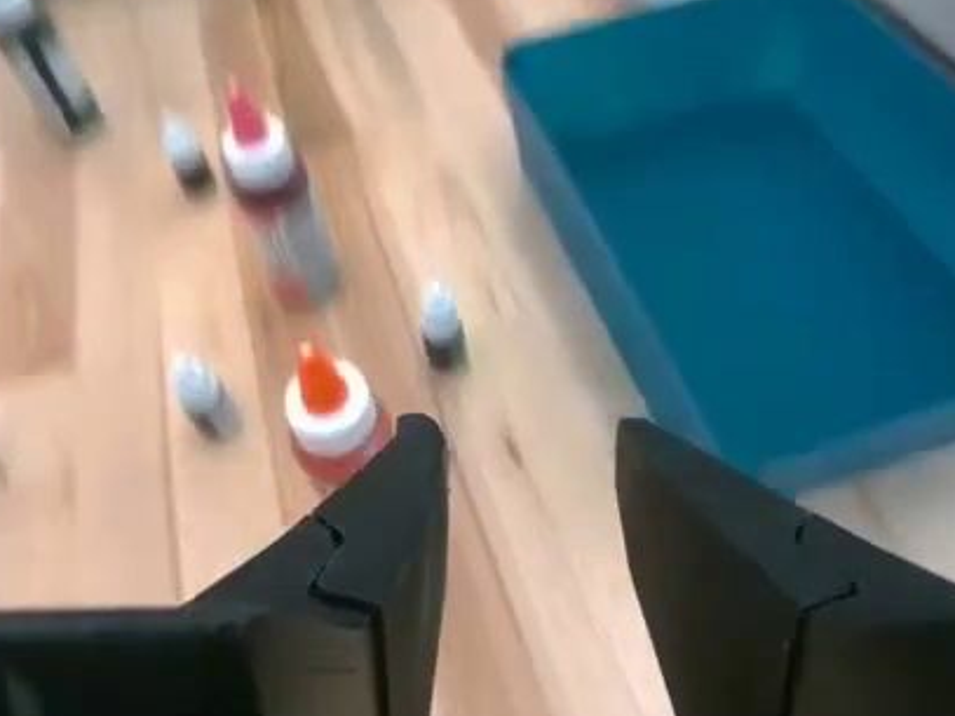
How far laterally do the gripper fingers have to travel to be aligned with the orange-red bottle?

2.0 in left.

